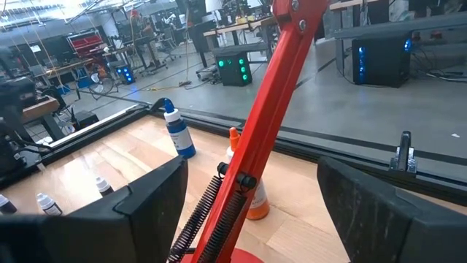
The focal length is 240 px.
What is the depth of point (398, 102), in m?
2.12
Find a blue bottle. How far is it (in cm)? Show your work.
Pixel: (176, 124)
Edges: (165, 99), (189, 157)
Size in the image = sqrt((189 - 165)^2 + (157 - 99)^2) = 63 px
Physical size ≈ 11.8 cm
Depth = focal length * physical size / size in the image = 240 * 11.8 / 63 = 45.0 cm
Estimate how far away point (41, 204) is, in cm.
39.2
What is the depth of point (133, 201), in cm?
6.5
